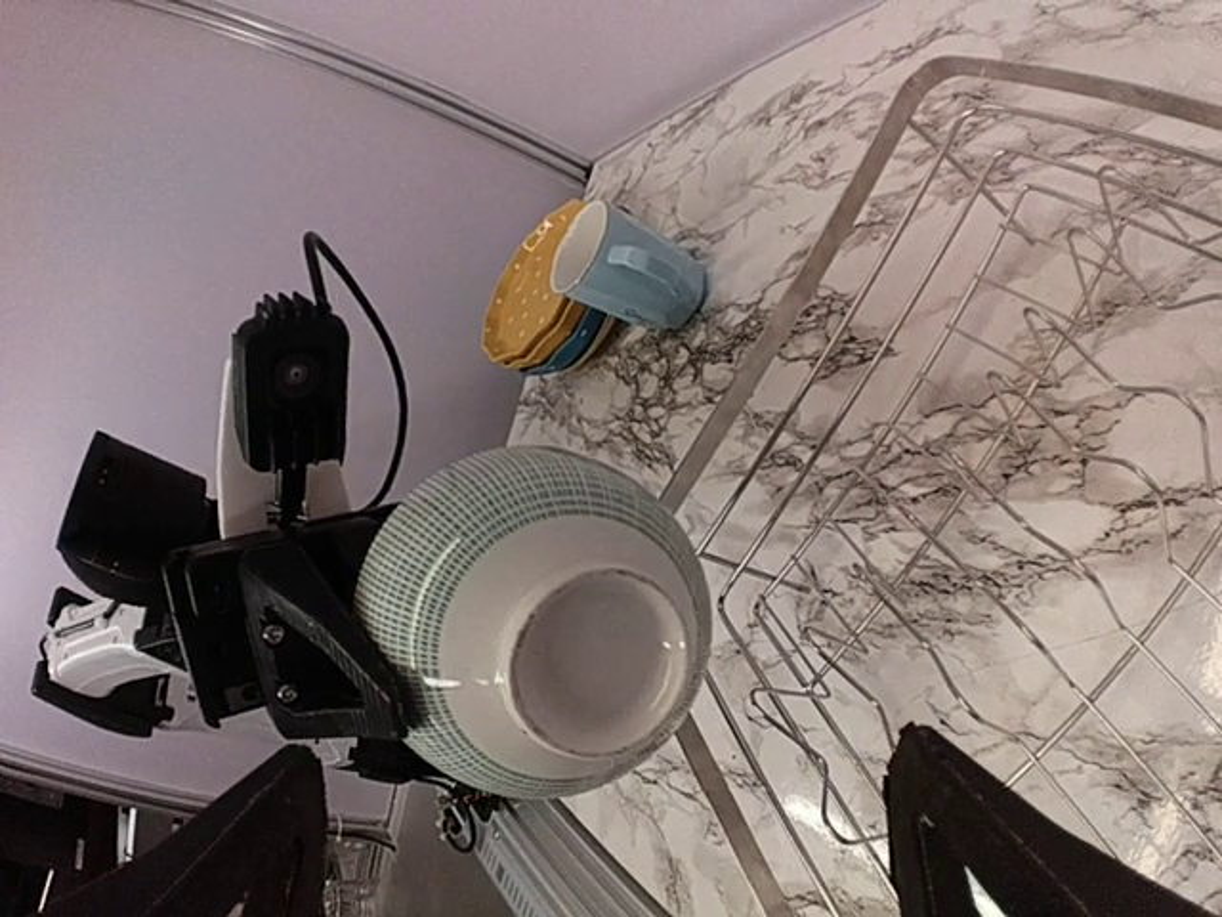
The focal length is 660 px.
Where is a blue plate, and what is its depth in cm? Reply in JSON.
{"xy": [587, 329], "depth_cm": 61.9}
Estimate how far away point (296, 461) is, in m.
0.204
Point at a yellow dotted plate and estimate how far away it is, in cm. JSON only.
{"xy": [537, 316], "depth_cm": 66.4}
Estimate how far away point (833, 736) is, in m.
0.313
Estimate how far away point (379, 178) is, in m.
0.796
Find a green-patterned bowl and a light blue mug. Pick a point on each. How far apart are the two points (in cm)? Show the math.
Green-patterned bowl: at (531, 593), depth ~ 15.1 cm
Light blue mug: at (613, 266), depth ~ 48.0 cm
Offset across the image ~ 17.5 cm
Depth offset = 48.0 - 15.1 = 32.9 cm
Distance = sqrt(offset across the image**2 + depth offset**2) = sqrt(17.5**2 + 32.9**2) = 37.3 cm
